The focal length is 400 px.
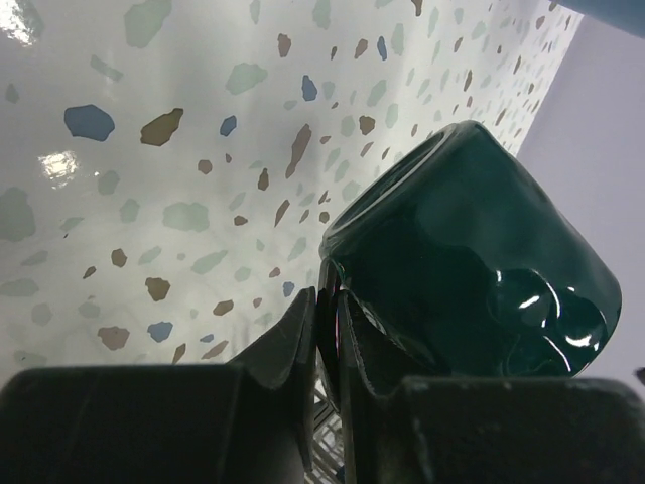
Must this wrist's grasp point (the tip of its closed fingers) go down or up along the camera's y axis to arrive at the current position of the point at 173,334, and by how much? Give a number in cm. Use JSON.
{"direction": "down", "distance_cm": 3.1}

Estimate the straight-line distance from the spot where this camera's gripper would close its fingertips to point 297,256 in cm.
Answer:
13.4

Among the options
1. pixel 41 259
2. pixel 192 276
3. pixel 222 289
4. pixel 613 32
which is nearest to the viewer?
pixel 41 259

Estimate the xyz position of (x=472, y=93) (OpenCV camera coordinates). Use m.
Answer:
(0.126, -0.138, 0.350)

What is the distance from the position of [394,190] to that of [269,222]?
11.8 cm

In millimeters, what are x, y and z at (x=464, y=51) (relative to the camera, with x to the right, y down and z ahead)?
(101, -148, 297)

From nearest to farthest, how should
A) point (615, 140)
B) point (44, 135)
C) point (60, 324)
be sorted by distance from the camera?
point (44, 135) → point (60, 324) → point (615, 140)

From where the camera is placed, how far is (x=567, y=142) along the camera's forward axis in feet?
1.845

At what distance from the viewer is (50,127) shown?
0.123 m

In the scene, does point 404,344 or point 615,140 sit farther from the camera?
point 615,140

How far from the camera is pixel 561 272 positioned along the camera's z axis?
0.411ft

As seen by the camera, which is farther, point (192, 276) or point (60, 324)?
point (192, 276)

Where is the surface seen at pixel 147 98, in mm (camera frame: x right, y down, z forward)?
(-65, -53, 140)

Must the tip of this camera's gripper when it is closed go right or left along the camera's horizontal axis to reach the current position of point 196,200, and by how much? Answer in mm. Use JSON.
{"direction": "left", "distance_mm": 61}

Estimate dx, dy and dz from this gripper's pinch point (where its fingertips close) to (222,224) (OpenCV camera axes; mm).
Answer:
(-55, -30, 56)

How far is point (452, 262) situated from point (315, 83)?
125mm

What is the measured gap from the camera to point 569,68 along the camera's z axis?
1.710 ft

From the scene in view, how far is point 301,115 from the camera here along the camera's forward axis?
0.672 ft

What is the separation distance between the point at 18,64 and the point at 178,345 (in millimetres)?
165

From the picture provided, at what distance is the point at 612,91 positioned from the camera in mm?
502

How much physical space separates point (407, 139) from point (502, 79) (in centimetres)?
15.8

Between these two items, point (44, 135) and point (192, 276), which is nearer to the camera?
point (44, 135)

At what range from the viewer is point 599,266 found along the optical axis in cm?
13.4

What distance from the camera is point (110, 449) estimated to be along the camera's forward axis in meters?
0.030

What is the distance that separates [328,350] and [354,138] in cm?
16.1

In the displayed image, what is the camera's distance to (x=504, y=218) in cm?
12.4

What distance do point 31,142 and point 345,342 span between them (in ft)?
0.374
